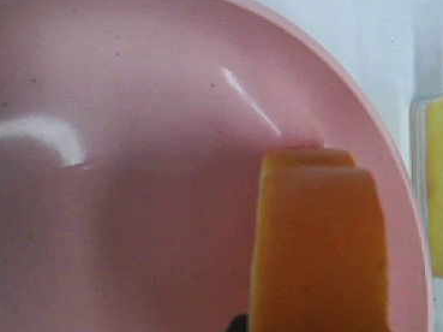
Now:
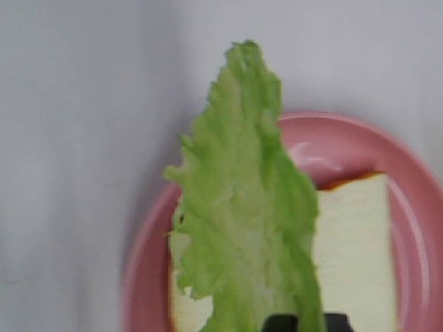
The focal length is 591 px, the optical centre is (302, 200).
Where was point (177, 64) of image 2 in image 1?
out of view
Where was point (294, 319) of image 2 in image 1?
on the gripper
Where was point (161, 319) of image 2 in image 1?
out of view
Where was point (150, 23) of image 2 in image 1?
out of view
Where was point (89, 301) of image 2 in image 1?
out of view
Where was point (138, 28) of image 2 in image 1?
out of view
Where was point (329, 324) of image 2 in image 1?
on the gripper
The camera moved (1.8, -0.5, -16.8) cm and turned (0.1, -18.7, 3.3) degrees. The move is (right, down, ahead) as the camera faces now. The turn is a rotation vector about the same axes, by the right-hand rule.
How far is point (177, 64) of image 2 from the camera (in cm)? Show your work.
Match in image 1: out of view, so can't triangulate
Depth by eye ≈ 32.4 cm
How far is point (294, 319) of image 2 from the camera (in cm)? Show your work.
Match in image 1: it moves with the camera, so can't triangulate
Depth by eye ≈ 11.3 cm
